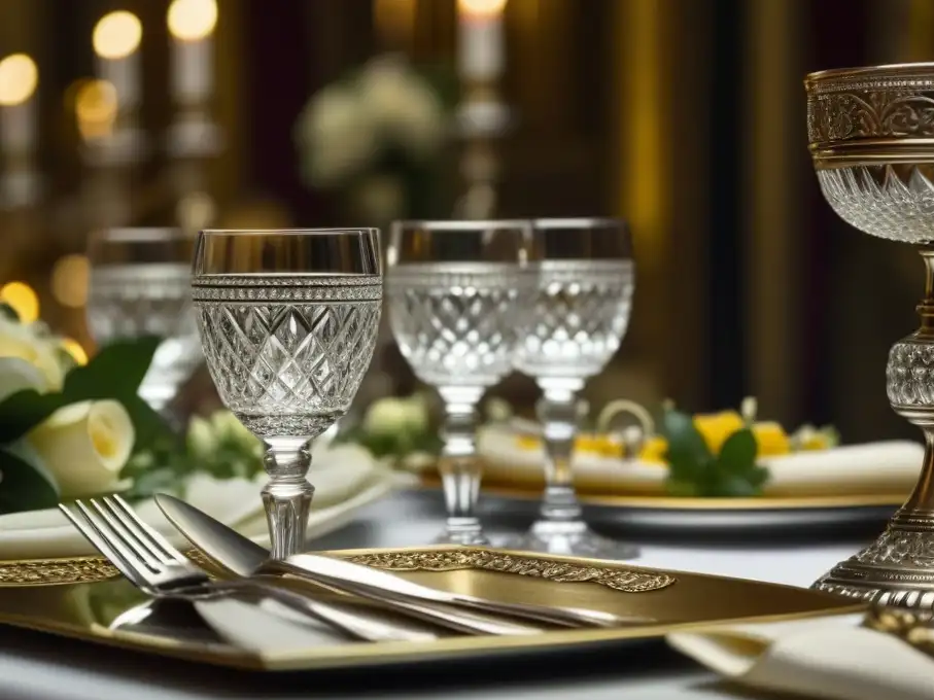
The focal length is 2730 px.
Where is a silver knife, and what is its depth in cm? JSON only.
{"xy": [262, 561], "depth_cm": 89.4}
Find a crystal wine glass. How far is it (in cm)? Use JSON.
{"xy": [575, 357], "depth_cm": 116.0}
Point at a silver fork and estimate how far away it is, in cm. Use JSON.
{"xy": [195, 584], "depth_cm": 83.8}
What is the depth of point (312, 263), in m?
0.91
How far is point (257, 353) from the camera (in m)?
0.91
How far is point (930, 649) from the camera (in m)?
0.78
